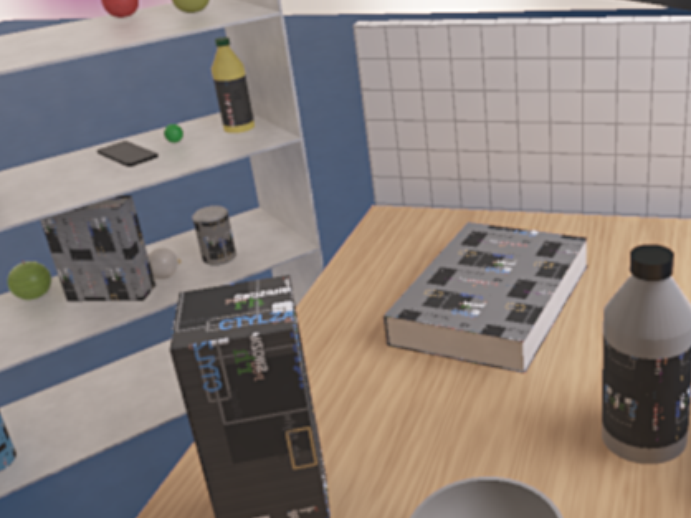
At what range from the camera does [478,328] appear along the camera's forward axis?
72.8 cm

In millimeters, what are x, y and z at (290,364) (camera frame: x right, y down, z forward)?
(-32, 64, 514)

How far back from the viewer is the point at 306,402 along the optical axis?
52.8 cm

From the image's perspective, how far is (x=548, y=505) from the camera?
53.5 cm

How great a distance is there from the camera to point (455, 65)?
97.5 centimetres

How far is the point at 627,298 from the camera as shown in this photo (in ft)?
1.842

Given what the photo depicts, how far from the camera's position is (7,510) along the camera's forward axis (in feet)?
5.428

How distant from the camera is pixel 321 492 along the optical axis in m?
0.563

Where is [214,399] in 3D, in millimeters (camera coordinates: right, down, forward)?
(-78, 84, 521)

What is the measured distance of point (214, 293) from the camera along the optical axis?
55.2 centimetres

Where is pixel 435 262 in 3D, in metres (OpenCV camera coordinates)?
(0.092, 0.003, 0.843)

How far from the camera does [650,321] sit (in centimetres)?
55.0
